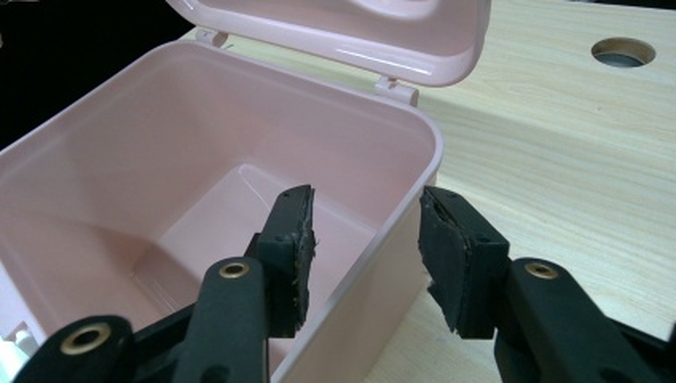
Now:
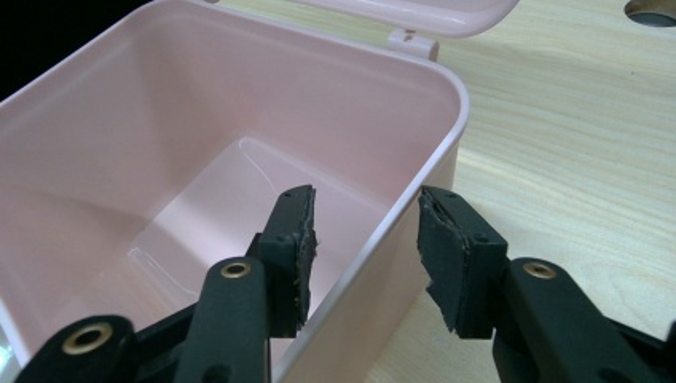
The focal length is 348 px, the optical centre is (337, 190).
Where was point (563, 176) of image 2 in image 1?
[538, 202]
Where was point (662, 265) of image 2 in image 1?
[626, 284]
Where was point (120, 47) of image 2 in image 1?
[134, 83]
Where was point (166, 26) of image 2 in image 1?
[176, 64]
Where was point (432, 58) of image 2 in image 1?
[413, 102]
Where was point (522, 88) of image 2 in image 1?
[501, 121]
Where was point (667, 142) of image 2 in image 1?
[630, 172]
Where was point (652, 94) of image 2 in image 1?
[617, 128]
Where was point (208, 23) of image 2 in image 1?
[215, 63]
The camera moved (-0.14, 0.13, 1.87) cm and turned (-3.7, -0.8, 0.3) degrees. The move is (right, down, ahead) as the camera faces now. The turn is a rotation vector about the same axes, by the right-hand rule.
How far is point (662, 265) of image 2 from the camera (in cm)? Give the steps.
Same point in image 1: (626, 284)
Lens distortion: small
Without the rotation = (626, 284) rotated by (3.7, 0.8, -0.3) degrees = (630, 260)
Shift in x = 630 - 662 = -32 px
Pixels from centre = 630 - 337 = 293 px
Depth = (focal length * move right - pixels from centre * move ahead) / shift = (348 * (-0.14) - 293 * 1.87) / (-32) = (-48.72 - 547.91) / (-32) = -596.63 / (-32) = 18.6 cm
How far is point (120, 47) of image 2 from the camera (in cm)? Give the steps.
Same point in image 1: (134, 83)
Lens distortion: small
Without the rotation = (134, 83) rotated by (3.7, 0.8, -0.3) degrees = (135, 60)
Shift in x = 135 - 120 = 15 px
Pixels from centre = 135 - 337 = -202 px
Depth = (focal length * move right - pixels from centre * move ahead) / shift = (348 * (-0.14) - (-202) * 1.87) / 15 = (-48.72 - (-377.74)) / 15 = 329.02 / 15 = 21.9 cm
